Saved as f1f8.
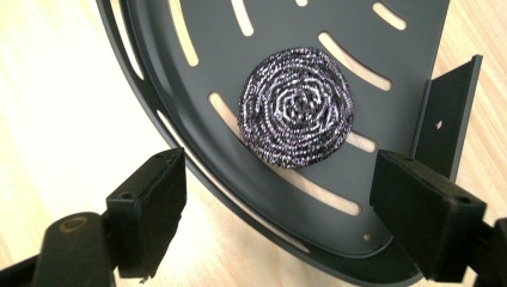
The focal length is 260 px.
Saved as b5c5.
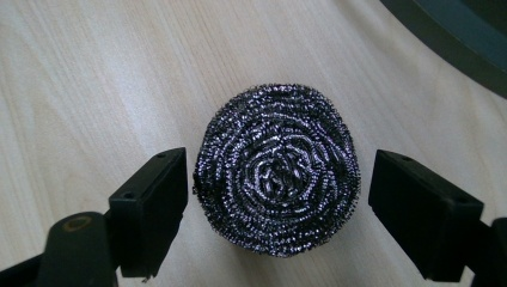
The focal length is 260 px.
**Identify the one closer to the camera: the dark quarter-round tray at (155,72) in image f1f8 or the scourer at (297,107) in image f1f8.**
The scourer

